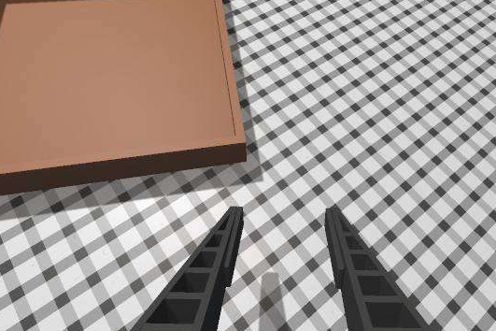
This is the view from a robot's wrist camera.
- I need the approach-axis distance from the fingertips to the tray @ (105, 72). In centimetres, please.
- 9.3 centimetres
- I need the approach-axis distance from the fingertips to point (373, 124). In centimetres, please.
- 8.4 centimetres
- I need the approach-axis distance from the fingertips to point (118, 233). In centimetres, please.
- 1.8 centimetres
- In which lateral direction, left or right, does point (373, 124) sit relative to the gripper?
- right
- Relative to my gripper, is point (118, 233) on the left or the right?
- left
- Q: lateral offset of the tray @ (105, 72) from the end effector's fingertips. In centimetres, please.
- left 11.6 centimetres
